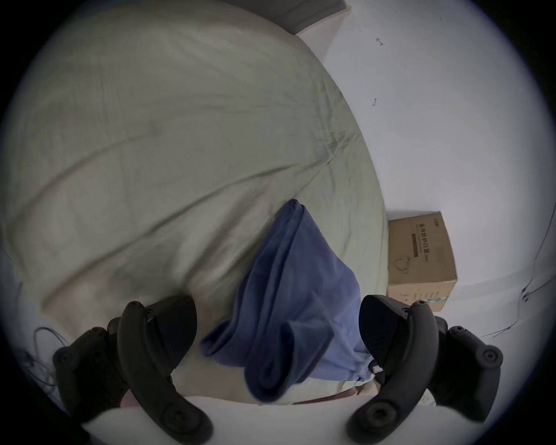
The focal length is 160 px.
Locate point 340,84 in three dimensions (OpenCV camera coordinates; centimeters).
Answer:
(35.7, -79.5, 67.5)

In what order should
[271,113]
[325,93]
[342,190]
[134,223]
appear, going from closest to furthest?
[134,223] < [271,113] < [342,190] < [325,93]

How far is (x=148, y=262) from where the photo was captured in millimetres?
67

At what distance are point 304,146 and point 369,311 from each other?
21.1 cm

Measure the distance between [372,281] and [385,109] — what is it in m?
0.925

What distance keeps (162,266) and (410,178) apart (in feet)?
4.273

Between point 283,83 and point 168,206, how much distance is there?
0.271 meters

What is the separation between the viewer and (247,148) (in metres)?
0.133

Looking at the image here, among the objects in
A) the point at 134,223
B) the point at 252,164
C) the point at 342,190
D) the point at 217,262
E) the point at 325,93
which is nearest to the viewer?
the point at 134,223

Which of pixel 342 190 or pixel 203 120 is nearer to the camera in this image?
pixel 203 120

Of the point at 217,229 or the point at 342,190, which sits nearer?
the point at 217,229

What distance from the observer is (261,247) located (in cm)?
12.9

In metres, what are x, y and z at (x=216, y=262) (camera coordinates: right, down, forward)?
(-0.040, 0.025, 0.100)

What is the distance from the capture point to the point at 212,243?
0.326ft

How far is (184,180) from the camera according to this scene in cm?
8.9

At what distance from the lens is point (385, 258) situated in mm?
760

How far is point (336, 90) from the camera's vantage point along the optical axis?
597 millimetres

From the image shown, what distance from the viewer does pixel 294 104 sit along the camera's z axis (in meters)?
0.221

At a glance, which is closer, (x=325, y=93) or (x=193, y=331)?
(x=193, y=331)

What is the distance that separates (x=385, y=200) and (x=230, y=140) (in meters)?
1.295

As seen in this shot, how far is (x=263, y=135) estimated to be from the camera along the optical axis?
5.99 inches

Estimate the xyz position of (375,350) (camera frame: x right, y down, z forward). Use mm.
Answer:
(49, 64, 57)

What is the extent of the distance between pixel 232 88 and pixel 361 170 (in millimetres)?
514
